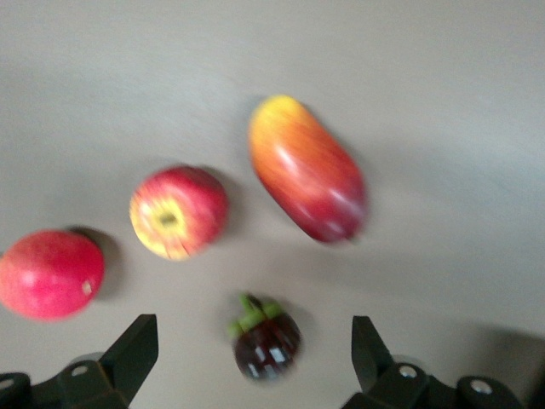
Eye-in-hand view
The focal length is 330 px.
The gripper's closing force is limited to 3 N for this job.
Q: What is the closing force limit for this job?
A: 3 N
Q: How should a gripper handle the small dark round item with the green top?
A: Close gently around its round body and avoid pulling on the green top.
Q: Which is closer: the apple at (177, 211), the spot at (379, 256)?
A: The nearer one is the apple at (177, 211).
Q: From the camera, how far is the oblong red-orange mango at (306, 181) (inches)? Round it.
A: It's about 9in away.
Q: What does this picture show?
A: Four fruit-like objects, mostly red with one dark and green-topped, lie on a pale grey surface above a pair of black gripper jaws.
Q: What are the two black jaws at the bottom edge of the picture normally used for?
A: Gripping and picking up objects
